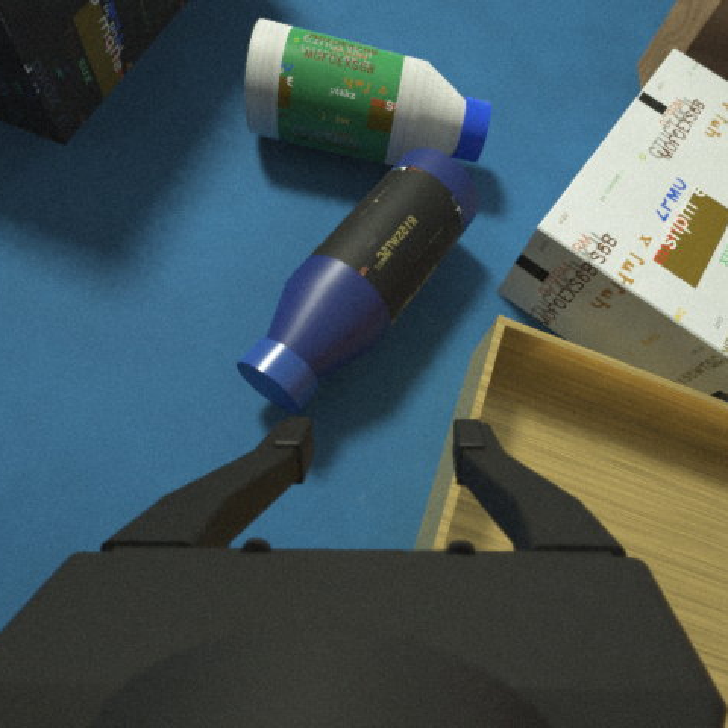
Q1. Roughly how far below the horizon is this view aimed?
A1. 66 deg

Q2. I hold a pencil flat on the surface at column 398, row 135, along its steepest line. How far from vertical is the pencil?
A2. 18 deg

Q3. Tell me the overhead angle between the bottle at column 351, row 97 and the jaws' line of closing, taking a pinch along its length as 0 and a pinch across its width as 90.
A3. 6 deg

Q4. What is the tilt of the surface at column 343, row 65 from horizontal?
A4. 16 deg

